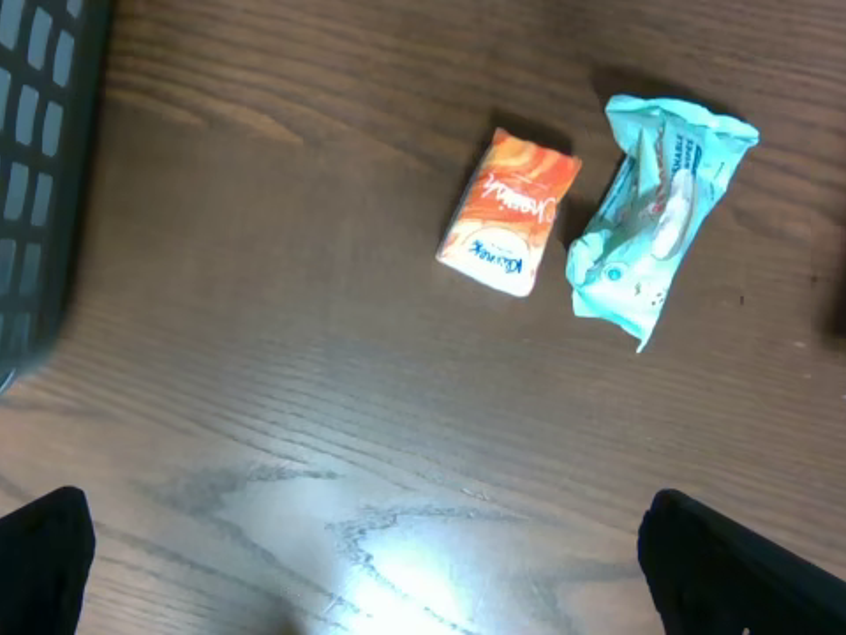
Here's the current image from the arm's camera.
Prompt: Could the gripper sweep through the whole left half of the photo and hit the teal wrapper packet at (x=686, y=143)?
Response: no

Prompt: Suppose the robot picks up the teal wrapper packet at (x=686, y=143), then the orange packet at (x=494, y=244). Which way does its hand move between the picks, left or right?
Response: left

